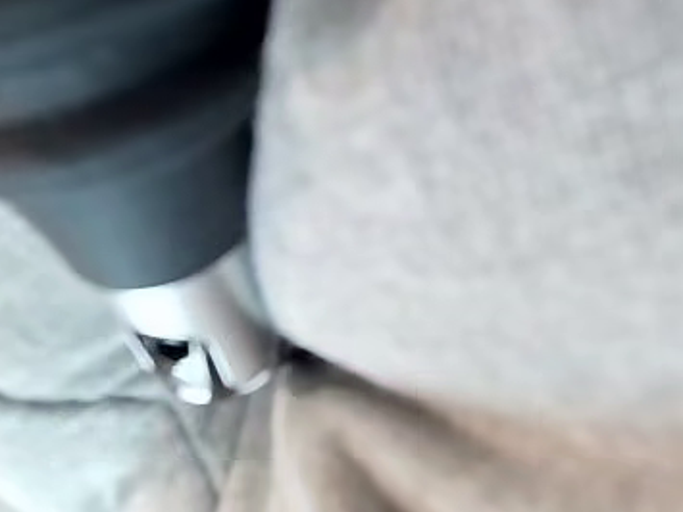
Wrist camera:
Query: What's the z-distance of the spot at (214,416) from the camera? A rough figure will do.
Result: Around 9 centimeters.
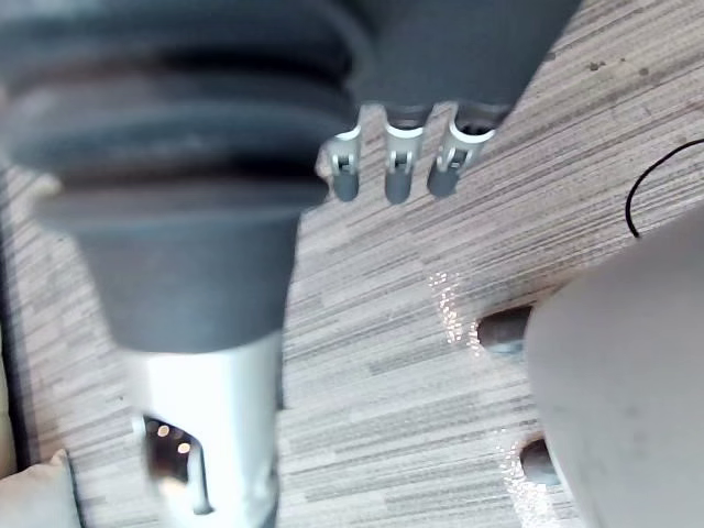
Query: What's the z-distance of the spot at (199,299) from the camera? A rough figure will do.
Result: Around 6 centimeters.
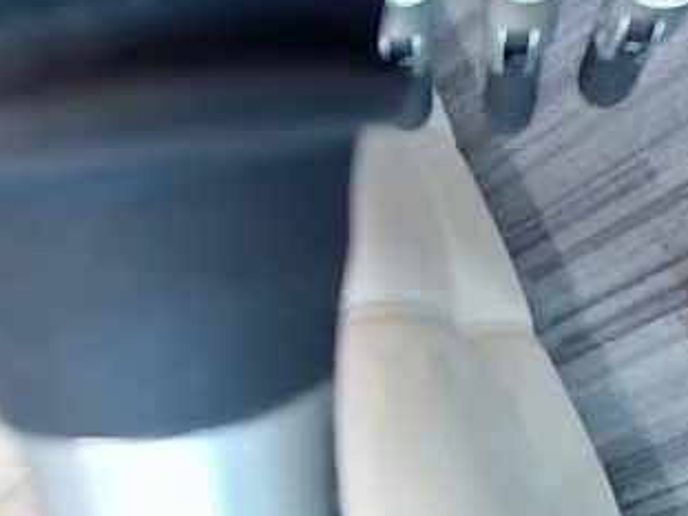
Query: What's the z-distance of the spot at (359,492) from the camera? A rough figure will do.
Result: Around 30 centimeters.
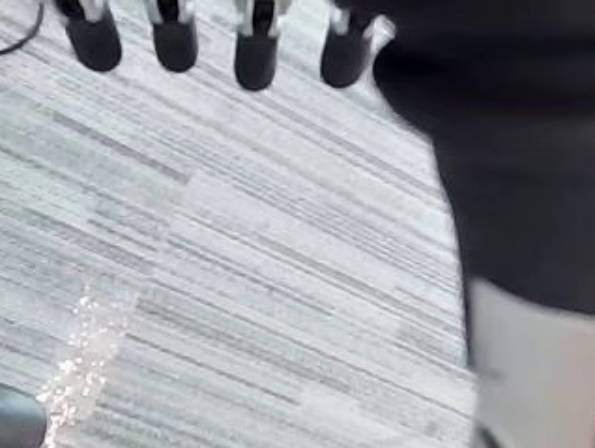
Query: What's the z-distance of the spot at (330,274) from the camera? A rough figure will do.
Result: Around 69 centimeters.
